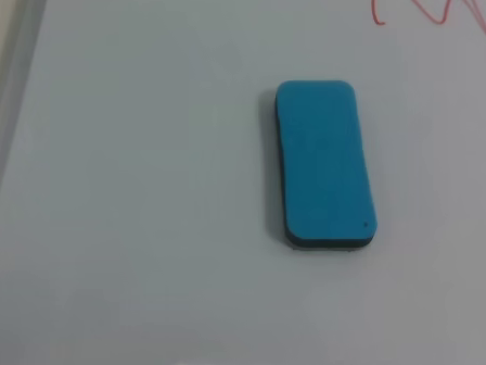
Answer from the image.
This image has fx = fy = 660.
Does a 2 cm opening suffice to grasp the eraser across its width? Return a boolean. false
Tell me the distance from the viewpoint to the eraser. approx. 39.1 cm
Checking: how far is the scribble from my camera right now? approx. 47.9 cm
